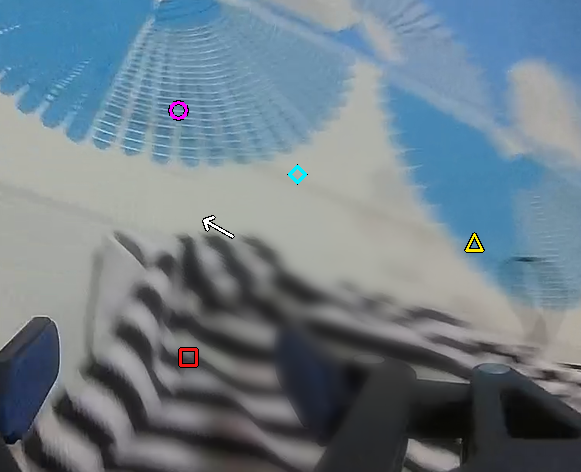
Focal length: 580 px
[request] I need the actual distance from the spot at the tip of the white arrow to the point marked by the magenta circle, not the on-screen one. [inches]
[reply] 2.6
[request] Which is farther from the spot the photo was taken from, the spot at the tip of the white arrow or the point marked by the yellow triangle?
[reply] point marked by the yellow triangle
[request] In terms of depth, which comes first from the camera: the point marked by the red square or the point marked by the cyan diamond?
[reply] point marked by the red square
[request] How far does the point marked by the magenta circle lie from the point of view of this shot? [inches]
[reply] 11.9
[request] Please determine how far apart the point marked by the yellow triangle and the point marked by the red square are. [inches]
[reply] 8.9
